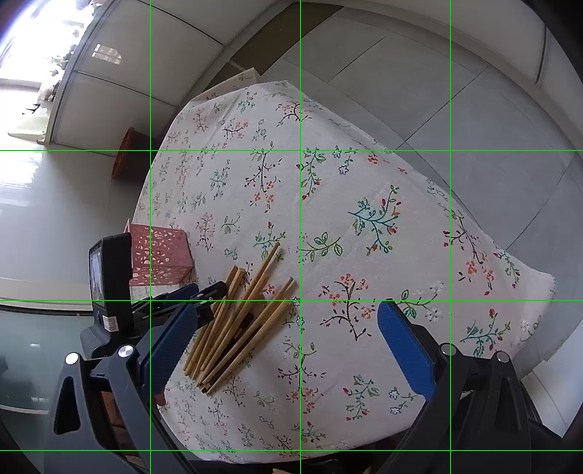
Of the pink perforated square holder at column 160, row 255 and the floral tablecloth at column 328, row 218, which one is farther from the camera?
pink perforated square holder
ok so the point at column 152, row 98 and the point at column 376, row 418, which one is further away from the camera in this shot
point at column 152, row 98
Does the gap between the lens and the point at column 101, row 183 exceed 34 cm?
Yes.
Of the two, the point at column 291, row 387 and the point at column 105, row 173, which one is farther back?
point at column 105, row 173
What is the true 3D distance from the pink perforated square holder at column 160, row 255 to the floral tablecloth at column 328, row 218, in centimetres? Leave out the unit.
23.5
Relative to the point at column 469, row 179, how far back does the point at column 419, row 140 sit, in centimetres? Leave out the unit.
6.1
